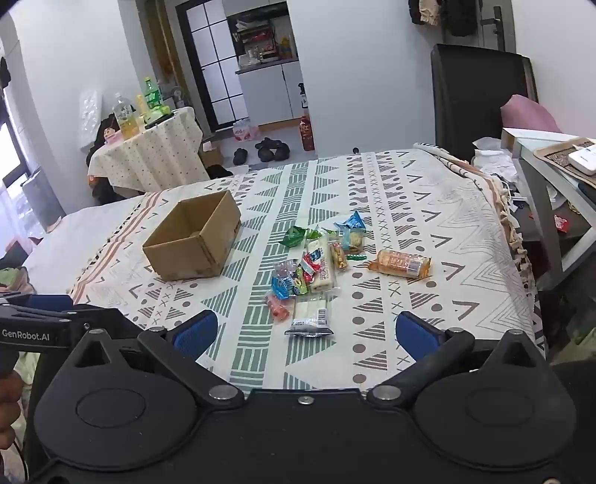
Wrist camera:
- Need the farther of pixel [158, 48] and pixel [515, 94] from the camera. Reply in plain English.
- The more distant is pixel [158, 48].
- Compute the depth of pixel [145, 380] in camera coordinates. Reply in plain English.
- It's 5.3 centimetres away.
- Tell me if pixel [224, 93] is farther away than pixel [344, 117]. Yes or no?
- Yes
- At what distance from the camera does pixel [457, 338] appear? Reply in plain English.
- 7.8 centimetres or so.
